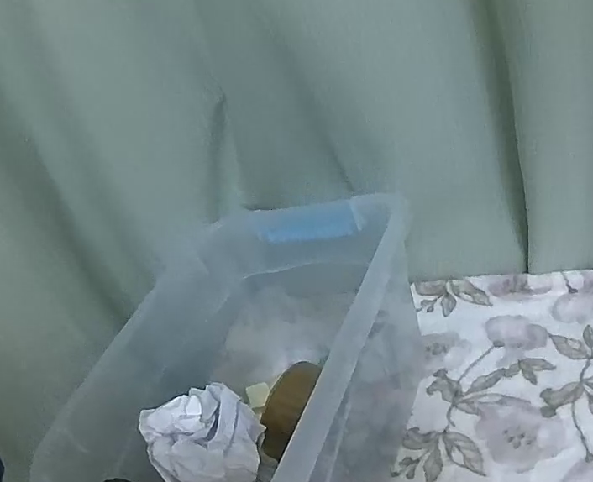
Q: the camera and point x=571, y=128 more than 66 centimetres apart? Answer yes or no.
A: no
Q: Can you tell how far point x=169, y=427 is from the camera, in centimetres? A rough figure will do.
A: 34 centimetres
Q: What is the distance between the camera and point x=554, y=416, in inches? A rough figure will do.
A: 13 inches
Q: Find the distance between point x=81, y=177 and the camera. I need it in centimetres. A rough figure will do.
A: 49 centimetres
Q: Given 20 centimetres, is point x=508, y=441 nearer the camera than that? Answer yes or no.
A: no
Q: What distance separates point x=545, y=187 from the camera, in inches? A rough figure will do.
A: 16 inches
